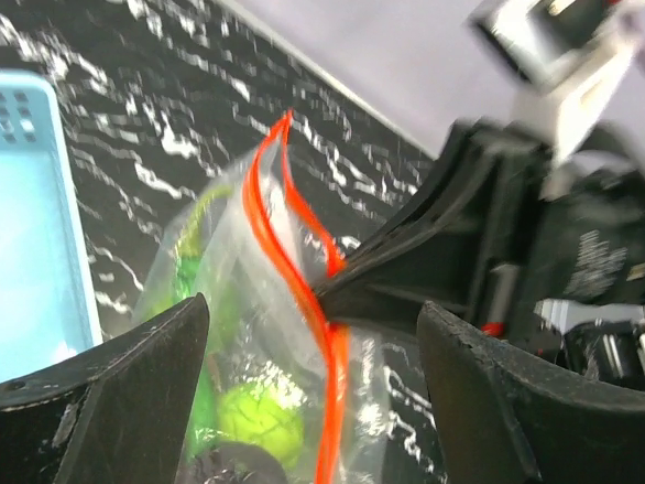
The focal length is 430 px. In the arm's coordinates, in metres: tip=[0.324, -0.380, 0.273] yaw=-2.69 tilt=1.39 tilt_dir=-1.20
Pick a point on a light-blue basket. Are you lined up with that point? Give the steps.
Light-blue basket: at (32, 298)
Going straight down, the gripper lands at: (182, 410)
Error right in the image ~ -0.130 m
Error up in the image ~ 0.075 m
Image right, in the arm's axes = (cos(yaw), sin(yaw)) = (cos(-2.69), sin(-2.69)) = (-0.900, -0.436)
Image up, in the arm's axes = (-sin(yaw), cos(yaw)) = (0.436, -0.900)
Move = error right * image right + error up * image up = -0.130 * (-0.900, -0.436) + 0.075 * (0.436, -0.900) = (0.150, -0.011) m
New position = tip + move = (0.324, -0.380) + (0.150, -0.011) = (0.474, -0.391) m
Length of the move = sqrt(0.150**2 + (-0.011)**2) = 0.150 m
Lined up (within 0.02 m)? 0.150 >= 0.02, so no
